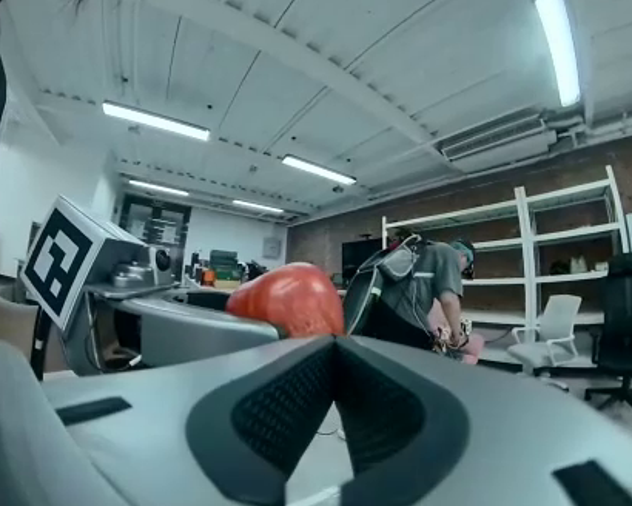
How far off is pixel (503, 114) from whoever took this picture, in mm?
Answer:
Its depth is about 1499 millimeters.
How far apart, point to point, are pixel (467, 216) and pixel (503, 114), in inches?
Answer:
About 46 inches, straight-line.
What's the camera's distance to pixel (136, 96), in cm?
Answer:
Roughly 174 centimeters.
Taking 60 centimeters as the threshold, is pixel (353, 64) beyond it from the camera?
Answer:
Yes
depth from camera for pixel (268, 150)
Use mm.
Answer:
2887 millimeters.
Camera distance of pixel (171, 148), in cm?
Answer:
292 centimeters.
